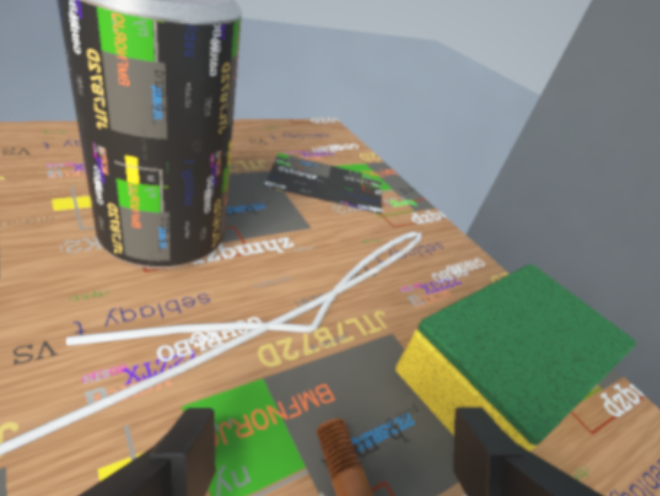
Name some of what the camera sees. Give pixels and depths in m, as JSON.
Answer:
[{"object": "can", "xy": [154, 110], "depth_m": 0.161}, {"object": "bolt", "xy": [353, 486], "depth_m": 0.139}, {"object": "card", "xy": [325, 183], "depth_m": 0.318}, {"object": "sponge", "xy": [514, 354], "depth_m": 0.173}]

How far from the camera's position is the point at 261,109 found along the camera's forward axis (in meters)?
2.678

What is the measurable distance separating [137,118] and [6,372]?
0.353 ft

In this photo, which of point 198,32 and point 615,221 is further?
point 615,221

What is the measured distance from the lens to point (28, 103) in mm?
2101

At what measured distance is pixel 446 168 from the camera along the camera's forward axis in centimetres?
260.4

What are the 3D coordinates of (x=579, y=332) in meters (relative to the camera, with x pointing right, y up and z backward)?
(0.115, -0.039, -0.193)

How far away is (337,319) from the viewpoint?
0.216 m

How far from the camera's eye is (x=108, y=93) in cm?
15.7

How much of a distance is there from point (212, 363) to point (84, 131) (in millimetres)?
109

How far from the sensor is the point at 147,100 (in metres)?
0.158

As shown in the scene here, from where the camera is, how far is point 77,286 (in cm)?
19.6

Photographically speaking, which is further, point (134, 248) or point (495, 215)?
point (495, 215)

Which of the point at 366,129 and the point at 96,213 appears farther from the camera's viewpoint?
the point at 366,129

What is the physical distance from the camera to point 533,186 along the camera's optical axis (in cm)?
61.5

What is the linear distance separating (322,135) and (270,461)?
0.293 m

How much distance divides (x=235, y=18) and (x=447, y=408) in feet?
0.583

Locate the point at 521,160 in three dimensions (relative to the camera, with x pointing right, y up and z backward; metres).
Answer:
(0.282, 0.128, -0.624)
